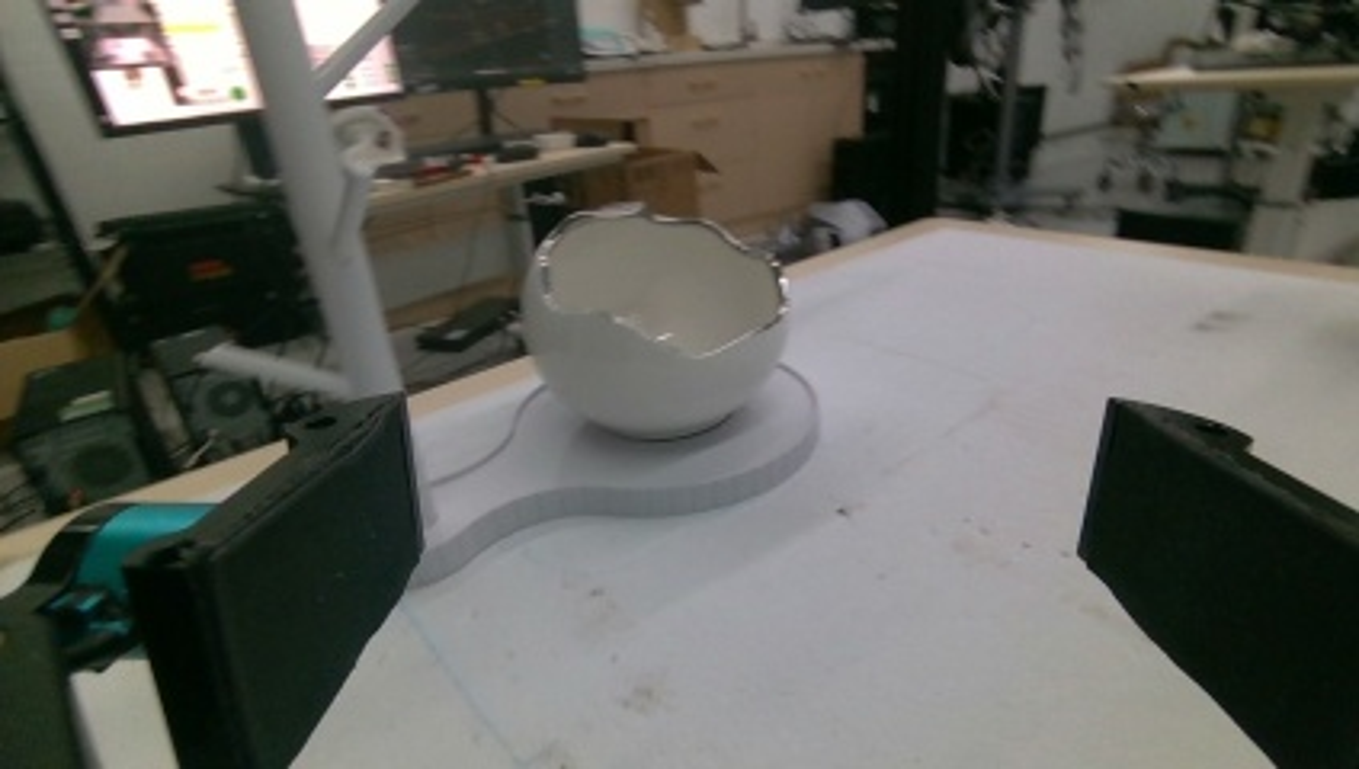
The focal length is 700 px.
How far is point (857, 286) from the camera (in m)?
0.593
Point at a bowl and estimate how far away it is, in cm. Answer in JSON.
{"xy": [652, 299], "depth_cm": 40.5}
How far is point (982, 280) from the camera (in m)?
0.592
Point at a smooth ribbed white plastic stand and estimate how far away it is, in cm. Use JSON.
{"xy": [530, 466], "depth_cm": 33.9}
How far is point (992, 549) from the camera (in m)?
0.281
